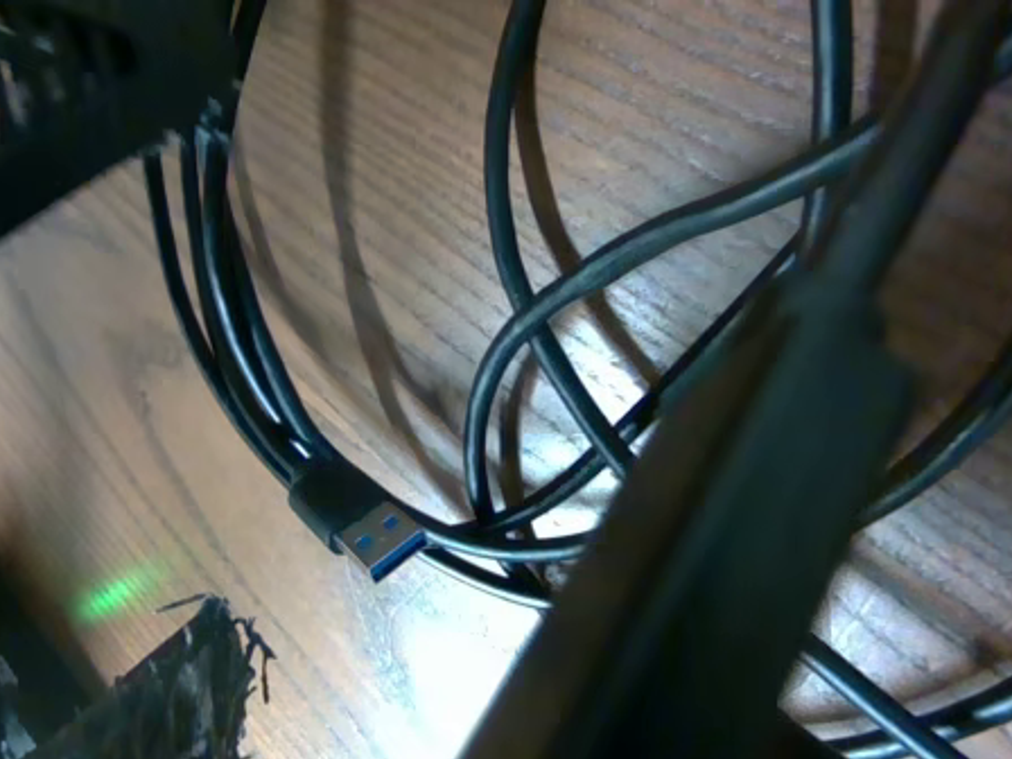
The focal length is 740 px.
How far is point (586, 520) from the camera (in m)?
0.145
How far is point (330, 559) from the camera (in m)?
0.195
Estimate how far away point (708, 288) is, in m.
0.120
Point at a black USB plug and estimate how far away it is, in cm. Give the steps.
Pixel: (349, 509)
Opposite edges: (328, 545), (381, 489)
Apparent size = sqrt((381 - 328)^2 + (545 - 489)^2) = 77 px
Real size: about 1.4 cm
Distance = focal length * real size / apparent size = 740 * 1.4 / 77 = 13.5 cm
